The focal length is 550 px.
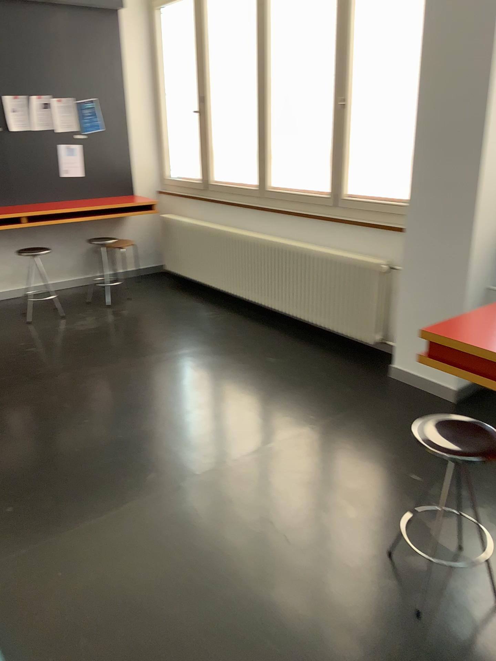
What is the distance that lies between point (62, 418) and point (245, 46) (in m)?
3.46

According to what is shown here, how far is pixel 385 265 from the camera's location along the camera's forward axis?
12.3 ft

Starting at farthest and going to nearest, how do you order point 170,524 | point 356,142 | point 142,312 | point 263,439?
point 142,312, point 356,142, point 263,439, point 170,524

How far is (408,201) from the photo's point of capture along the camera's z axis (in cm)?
319

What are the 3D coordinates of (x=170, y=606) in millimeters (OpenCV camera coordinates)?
(-263, 976, 1895)

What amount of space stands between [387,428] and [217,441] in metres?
0.92

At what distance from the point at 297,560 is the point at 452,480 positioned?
0.89 meters

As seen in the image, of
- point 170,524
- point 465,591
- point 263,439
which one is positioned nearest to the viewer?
point 465,591

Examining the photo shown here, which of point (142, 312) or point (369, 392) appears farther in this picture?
point (142, 312)

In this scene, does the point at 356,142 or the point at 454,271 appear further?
the point at 356,142

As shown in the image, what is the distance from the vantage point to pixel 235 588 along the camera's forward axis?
77.2 inches

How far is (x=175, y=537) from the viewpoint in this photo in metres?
2.22

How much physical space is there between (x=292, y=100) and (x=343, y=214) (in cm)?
111

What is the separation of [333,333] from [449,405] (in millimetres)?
1228

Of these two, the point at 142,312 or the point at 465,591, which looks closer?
the point at 465,591

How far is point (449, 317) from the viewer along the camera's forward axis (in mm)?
2893

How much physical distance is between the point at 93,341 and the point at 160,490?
207cm

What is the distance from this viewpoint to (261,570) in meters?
2.05

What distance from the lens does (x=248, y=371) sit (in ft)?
12.2

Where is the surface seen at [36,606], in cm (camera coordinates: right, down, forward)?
(-73, 98, 190)

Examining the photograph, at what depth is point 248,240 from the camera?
15.7ft

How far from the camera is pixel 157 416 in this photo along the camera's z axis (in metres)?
3.16

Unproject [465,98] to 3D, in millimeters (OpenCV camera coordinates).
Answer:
(1108, -1144, 2799)
